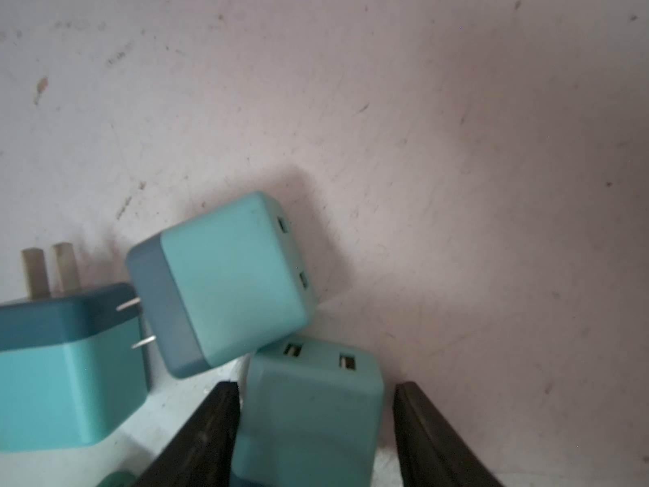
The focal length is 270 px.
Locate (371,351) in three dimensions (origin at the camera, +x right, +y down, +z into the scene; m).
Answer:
(0.017, 0.037, 0.100)

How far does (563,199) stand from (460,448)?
0.081 metres

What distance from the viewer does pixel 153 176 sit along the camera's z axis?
101 mm

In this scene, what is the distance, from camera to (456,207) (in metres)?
0.095

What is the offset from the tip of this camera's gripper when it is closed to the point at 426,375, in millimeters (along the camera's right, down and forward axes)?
(36, -6, 3)

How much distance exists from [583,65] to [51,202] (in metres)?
0.196

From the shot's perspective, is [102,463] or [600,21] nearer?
[600,21]

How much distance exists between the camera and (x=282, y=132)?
0.319ft

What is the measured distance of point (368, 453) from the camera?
78 mm

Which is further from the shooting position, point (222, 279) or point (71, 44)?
point (71, 44)

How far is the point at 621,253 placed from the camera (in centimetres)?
9.1

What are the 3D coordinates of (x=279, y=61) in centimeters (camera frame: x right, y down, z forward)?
(-1.6, -6.0, 9.6)

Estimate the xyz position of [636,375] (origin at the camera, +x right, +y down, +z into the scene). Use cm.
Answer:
(10.5, 4.1, 9.2)

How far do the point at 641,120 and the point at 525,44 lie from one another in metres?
0.044

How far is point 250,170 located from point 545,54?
0.107 meters

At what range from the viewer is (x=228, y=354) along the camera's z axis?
3.15 inches

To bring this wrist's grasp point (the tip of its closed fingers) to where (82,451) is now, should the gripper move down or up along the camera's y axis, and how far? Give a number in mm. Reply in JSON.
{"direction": "down", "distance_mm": 29}

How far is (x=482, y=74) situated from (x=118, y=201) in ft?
0.451

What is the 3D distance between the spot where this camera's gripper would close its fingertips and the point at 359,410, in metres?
0.021

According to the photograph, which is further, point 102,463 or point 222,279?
point 102,463

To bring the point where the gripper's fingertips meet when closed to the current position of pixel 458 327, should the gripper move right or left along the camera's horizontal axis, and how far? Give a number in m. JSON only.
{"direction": "right", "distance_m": 0.047}

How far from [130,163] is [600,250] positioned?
168mm

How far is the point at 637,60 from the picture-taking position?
3.51 inches

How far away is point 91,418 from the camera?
85mm

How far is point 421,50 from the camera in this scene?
9.4cm
